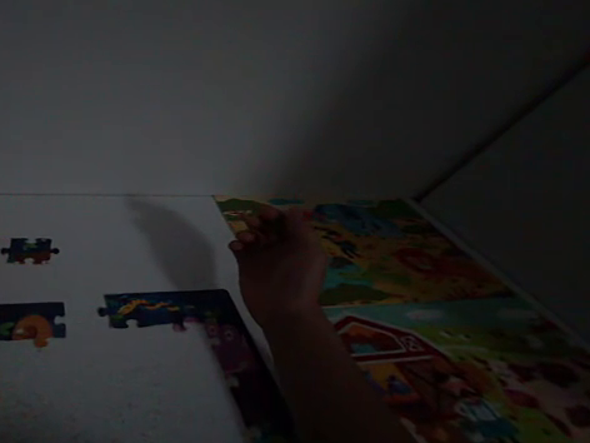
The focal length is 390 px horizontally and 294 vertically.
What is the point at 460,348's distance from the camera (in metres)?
0.50

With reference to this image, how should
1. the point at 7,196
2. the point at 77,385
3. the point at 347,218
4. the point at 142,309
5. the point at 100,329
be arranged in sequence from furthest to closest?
the point at 347,218 > the point at 7,196 > the point at 142,309 > the point at 100,329 > the point at 77,385

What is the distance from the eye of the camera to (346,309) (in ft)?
1.58

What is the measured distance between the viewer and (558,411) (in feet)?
1.59

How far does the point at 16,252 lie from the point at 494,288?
57.9 centimetres

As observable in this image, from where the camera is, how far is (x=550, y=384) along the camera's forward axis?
0.51 meters

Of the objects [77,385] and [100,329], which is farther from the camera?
[100,329]

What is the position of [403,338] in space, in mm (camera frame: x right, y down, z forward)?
(98, 158, 481)

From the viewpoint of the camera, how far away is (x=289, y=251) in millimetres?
362

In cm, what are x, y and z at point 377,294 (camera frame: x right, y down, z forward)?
(8.2, 10.9, 52.1)

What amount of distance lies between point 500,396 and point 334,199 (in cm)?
33.3

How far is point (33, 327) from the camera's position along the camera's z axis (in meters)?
0.29

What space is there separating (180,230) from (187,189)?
3.99 inches

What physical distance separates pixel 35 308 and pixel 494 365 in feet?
1.50

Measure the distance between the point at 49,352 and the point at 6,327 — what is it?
0.05m

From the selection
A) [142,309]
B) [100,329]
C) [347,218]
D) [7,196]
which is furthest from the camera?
[347,218]

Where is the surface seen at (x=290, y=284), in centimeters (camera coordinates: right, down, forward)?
(-0.5, 6.8, 34.7)

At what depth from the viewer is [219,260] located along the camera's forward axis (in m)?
0.46

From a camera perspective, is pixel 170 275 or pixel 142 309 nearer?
pixel 142 309

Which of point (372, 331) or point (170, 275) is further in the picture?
point (372, 331)

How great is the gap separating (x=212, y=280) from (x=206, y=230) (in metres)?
0.10

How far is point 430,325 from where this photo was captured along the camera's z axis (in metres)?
0.52

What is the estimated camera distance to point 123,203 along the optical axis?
1.589ft
